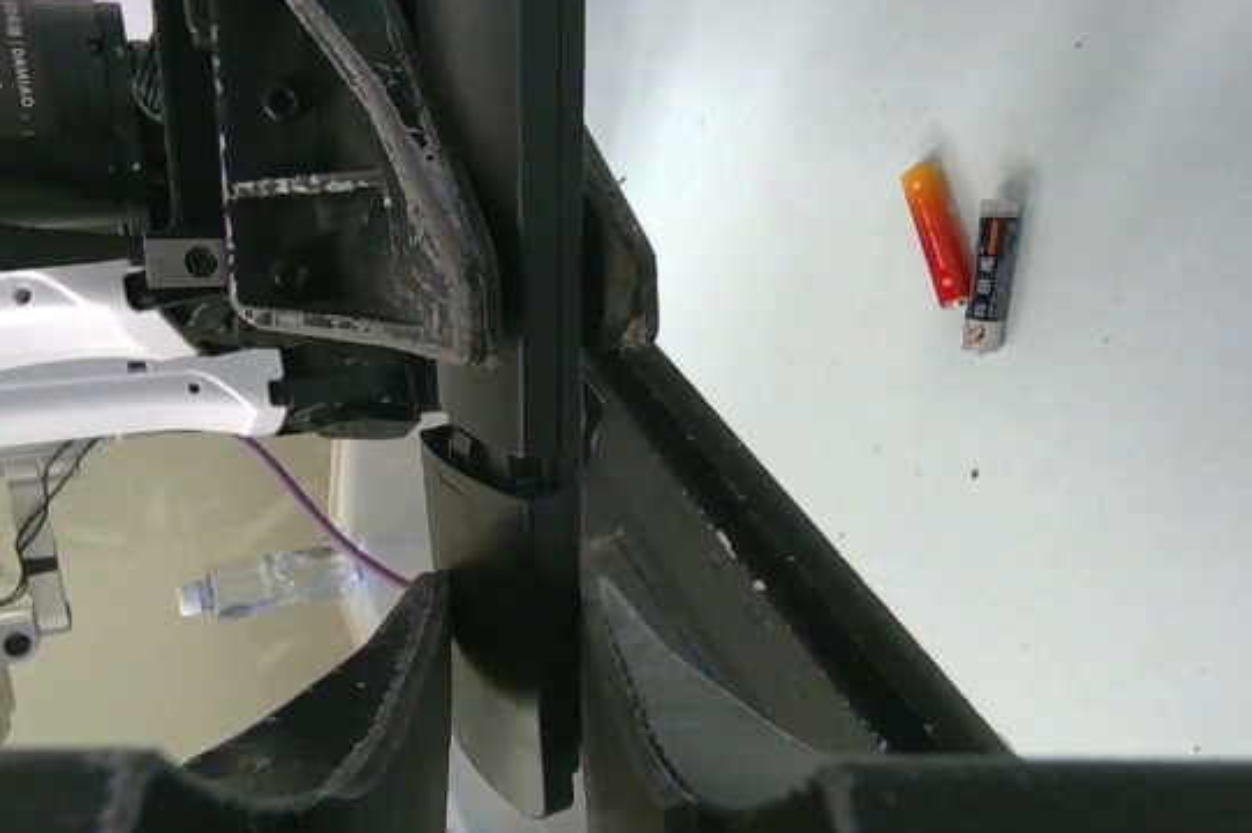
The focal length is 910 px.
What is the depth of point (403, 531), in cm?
79.9
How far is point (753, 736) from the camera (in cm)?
8.0
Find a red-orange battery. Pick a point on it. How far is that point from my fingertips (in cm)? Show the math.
Where the fingertips would meet: pixel (518, 586), depth ≈ 14.9 cm
Red-orange battery: pixel (924, 186), depth ≈ 26.6 cm
Ahead = object depth - fingertip depth = 26.6 - 14.9 = 11.7 cm
Right of the fingertips ≈ 11.9 cm
Down from the fingertips ≈ -10.5 cm
Straight-line distance = √(ahead² + right² + down²) = √(11.7² + 11.9² + (-10.5)²) = 19.7 cm
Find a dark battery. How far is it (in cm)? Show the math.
Position in the image: (987, 313)
Edges: (980, 353), (1003, 200)
Size in the image = √((1003 - 980)² + (353 - 200)²) = 155 px
Real size ≈ 4.2 cm
Distance from the camera = focal length · real size / size in the image = 910 · 4.2 / 155 = 24.7 cm
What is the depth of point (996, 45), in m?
0.25
